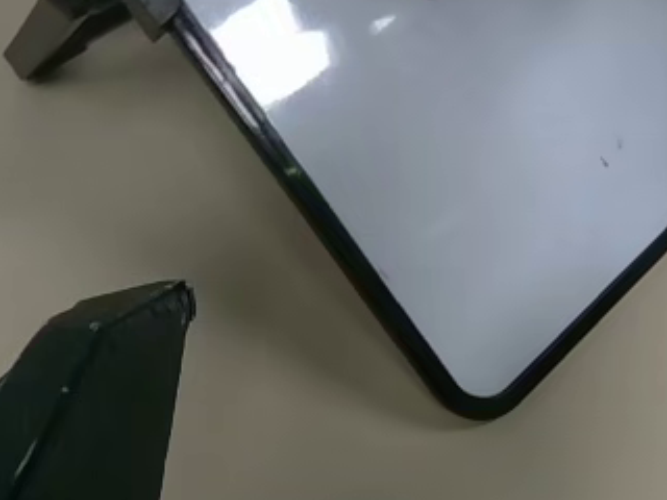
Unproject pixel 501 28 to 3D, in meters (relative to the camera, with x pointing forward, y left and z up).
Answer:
(0.172, -0.036, 0.047)

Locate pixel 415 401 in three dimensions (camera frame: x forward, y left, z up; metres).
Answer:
(0.170, -0.017, -0.031)

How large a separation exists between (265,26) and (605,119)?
0.079 meters

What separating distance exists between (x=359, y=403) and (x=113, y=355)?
97mm

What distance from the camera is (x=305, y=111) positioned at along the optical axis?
0.153 metres

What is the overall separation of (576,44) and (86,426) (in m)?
0.144

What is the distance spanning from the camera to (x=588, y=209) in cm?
17.6

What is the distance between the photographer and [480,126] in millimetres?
168

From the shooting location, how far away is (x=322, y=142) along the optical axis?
0.154m

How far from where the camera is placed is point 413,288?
0.157 meters

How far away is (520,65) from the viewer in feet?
0.567

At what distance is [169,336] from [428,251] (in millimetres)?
73

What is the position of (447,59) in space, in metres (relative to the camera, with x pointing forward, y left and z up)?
(0.166, -0.023, 0.039)

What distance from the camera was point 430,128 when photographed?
16.3cm

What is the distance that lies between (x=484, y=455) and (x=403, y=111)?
2.78 inches

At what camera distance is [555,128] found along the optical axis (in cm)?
17.5

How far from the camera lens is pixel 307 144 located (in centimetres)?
15.3

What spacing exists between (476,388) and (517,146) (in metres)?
0.051
